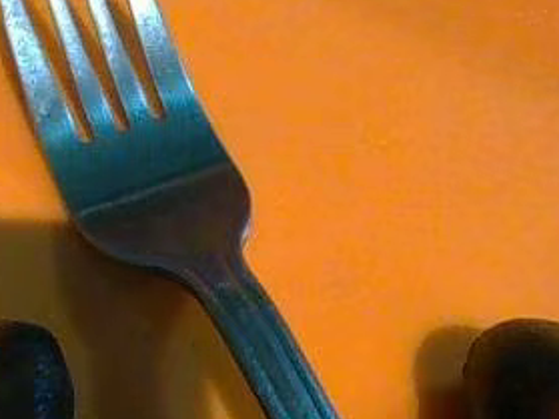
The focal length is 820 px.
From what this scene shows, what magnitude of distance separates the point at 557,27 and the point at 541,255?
0.137 ft

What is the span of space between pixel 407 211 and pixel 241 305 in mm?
30

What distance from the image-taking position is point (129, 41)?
12.8cm

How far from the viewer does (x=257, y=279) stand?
112mm

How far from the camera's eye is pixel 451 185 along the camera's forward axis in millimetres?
122

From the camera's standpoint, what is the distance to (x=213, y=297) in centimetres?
10.3

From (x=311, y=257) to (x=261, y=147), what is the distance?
0.064 ft

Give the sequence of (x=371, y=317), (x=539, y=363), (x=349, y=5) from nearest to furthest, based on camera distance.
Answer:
(x=539, y=363)
(x=371, y=317)
(x=349, y=5)

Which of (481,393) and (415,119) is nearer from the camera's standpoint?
(481,393)

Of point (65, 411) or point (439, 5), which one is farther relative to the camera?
point (439, 5)

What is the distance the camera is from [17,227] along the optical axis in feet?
0.379

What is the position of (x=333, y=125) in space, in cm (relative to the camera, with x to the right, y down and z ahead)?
(0.8, -1.2, 12.6)

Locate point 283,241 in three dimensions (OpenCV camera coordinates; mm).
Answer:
(0, 5, 115)

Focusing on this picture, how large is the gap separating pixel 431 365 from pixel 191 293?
3.3 cm

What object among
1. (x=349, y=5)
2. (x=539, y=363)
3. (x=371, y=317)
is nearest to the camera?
(x=539, y=363)

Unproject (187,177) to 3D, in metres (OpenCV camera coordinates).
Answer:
(-0.013, -0.004, 0.114)

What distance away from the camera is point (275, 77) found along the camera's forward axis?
0.129 meters

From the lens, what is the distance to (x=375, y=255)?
11.5cm

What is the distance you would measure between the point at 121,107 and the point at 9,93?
1.9cm

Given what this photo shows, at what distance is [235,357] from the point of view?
99 mm

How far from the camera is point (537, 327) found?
3.85 inches

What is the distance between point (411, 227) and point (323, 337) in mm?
21

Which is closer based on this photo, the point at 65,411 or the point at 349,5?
the point at 65,411
